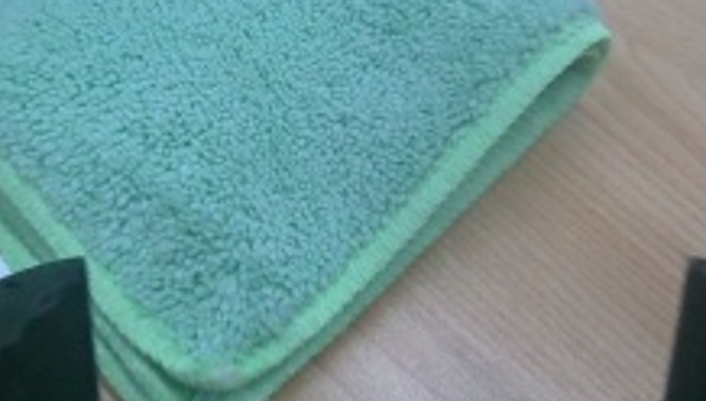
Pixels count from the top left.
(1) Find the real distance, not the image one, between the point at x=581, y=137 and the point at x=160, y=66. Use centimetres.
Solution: 9.4 centimetres
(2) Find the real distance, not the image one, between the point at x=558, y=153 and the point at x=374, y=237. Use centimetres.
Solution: 5.6 centimetres
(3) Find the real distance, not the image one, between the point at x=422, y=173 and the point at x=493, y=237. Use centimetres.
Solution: 2.7 centimetres
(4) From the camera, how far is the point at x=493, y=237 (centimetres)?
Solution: 15.1 centimetres
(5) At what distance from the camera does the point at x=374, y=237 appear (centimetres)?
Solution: 13.1 centimetres
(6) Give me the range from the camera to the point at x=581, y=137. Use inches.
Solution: 6.5 inches
